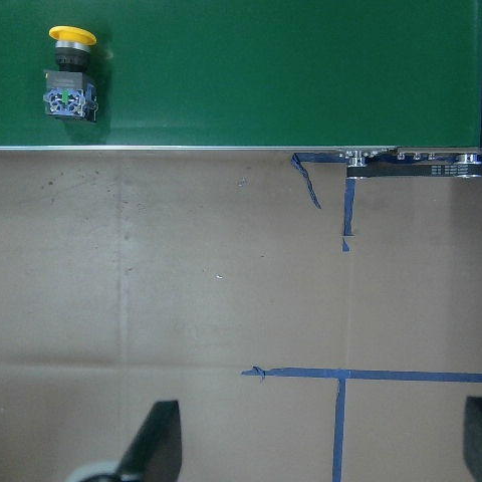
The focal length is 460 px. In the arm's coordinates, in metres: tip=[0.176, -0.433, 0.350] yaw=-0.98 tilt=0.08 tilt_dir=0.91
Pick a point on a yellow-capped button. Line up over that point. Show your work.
Yellow-capped button: at (72, 34)
Going straight down, the gripper lands at: (306, 289)
Error right in the picture ≈ -0.209 m
Error up in the picture ≈ 0.246 m
Picture right, in the arm's axes = (cos(yaw), sin(yaw)) = (cos(-0.98), sin(-0.98)) = (0.557, -0.830)
Picture up, in the arm's axes = (-sin(yaw), cos(yaw)) = (0.830, 0.557)
Move = error right * picture right + error up * picture up = -0.209 * (0.557, -0.830) + 0.246 * (0.830, 0.557) = (0.088, 0.310) m
New position = tip + move = (0.176, -0.433) + (0.088, 0.310) = (0.264, -0.123) m
Distance to move = sqrt(0.088^2 + 0.310^2) = 0.322 m
Lined up to begin with (within 0.02 m)? 0.322 >= 0.02, so no
